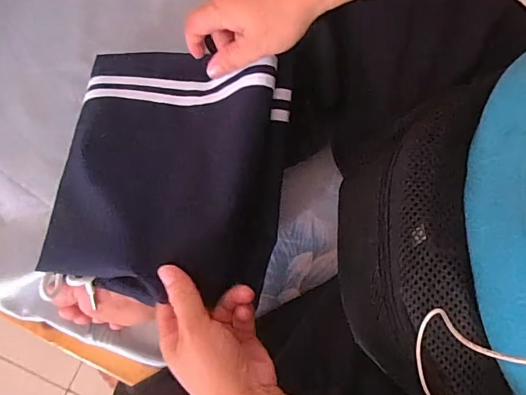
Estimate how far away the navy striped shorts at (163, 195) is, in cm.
41.5
